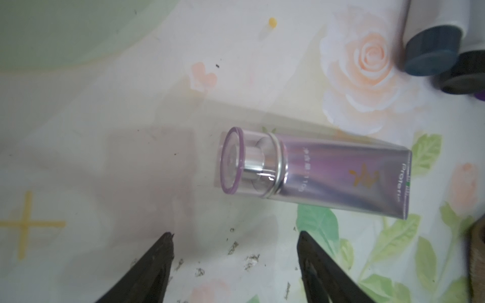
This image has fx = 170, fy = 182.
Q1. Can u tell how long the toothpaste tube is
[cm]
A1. 13 cm

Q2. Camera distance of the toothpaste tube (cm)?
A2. 10 cm

